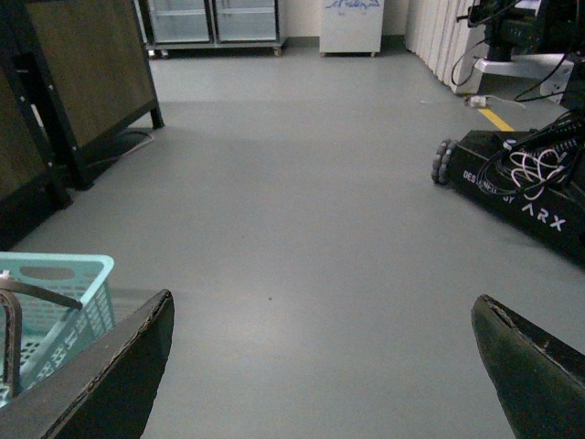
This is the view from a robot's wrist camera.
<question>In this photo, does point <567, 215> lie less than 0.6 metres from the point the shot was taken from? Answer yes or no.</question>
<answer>no</answer>
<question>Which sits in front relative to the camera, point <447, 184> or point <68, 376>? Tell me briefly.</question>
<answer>In the depth comparison of point <447, 184> and point <68, 376>, the closer one is point <68, 376>.</answer>
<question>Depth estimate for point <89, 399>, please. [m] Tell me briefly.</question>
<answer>From where the picture was taken, point <89, 399> is about 0.064 metres away.</answer>
